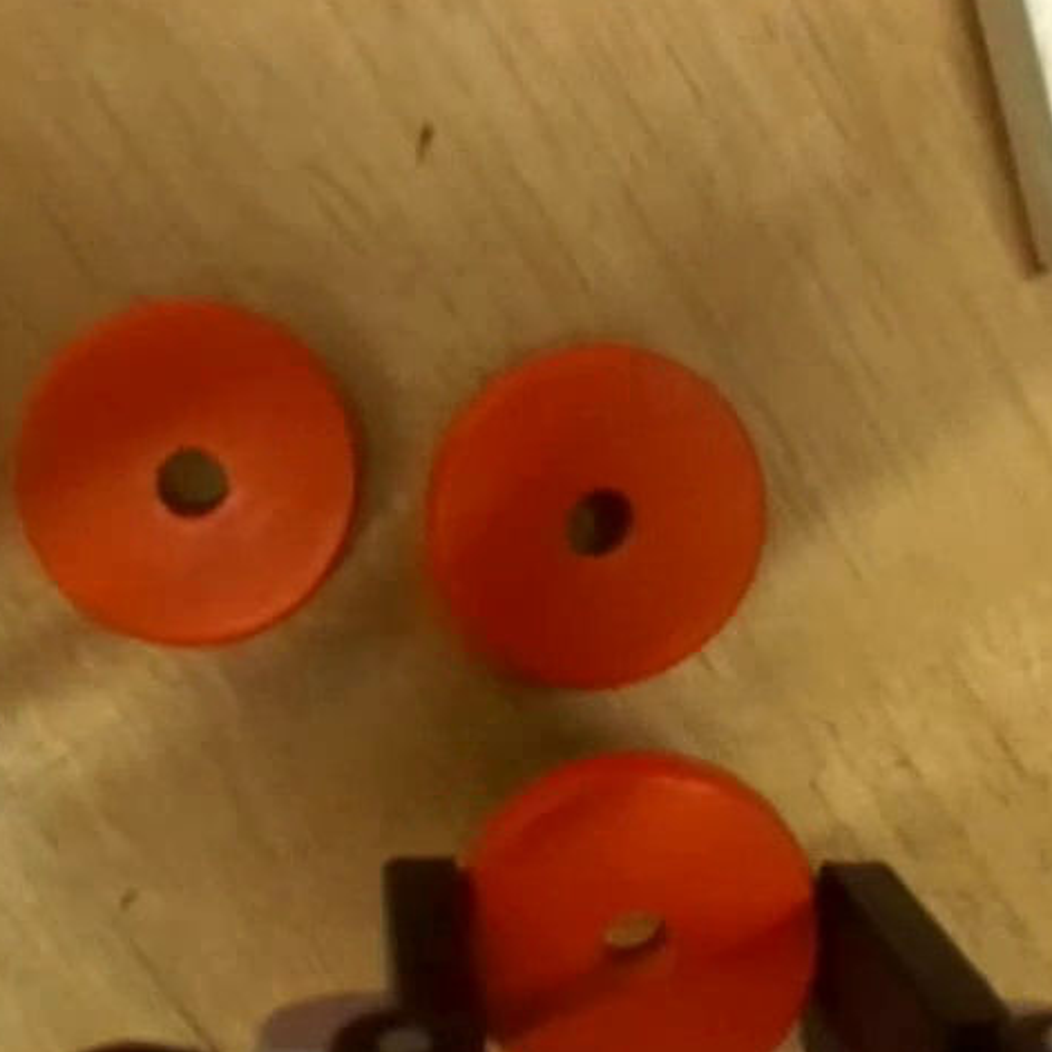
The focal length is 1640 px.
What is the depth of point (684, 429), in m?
0.172
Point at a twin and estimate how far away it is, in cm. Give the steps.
Pixel: (186, 575)
Edge pixels: (187, 300), (187, 646)
Size in the image = 646 - 300 = 346 px
Real size ≈ 3.6 cm
Depth = focal length · real size / size in the image = 1640 · 3.6 / 346 = 17.1 cm
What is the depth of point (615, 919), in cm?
16.7
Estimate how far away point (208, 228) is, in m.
0.174
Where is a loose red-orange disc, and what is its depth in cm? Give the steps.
Pixel: (593, 606)
Edge pixels: (596, 345), (596, 689)
Size in the image = 689 - 345 = 344 px
Real size ≈ 3.6 cm
Depth = focal length · real size / size in the image = 1640 · 3.6 / 344 = 17.2 cm
